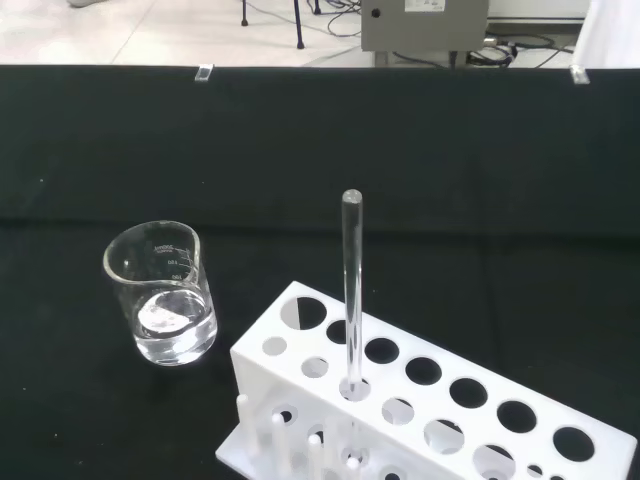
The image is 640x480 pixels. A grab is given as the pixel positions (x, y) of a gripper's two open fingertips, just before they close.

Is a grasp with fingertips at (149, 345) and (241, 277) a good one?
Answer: No

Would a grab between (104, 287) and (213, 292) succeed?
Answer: Yes

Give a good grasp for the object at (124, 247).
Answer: [[98, 297], [218, 261]]

